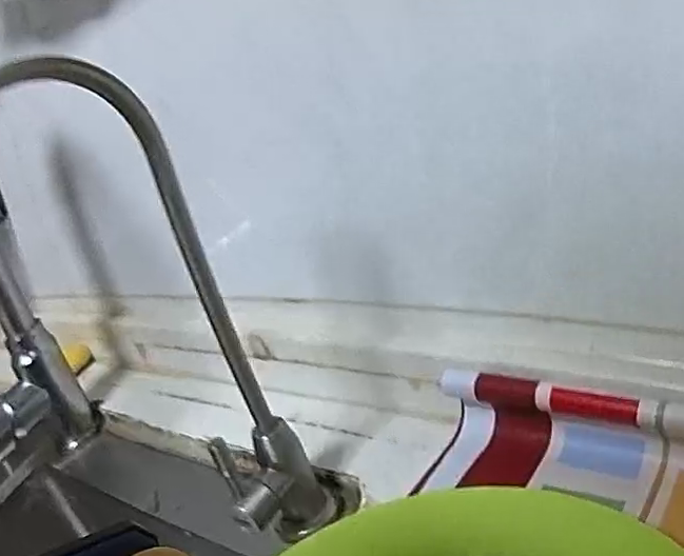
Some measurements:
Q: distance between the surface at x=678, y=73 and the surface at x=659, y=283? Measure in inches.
About 3.6 in

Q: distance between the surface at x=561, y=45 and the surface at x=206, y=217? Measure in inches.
About 10.0 in

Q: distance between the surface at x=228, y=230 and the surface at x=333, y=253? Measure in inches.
About 3.3 in

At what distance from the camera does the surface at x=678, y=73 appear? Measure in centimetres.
About 21.0 cm

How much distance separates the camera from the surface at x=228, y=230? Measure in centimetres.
About 41.2 cm

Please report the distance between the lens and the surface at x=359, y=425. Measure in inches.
About 14.4 in

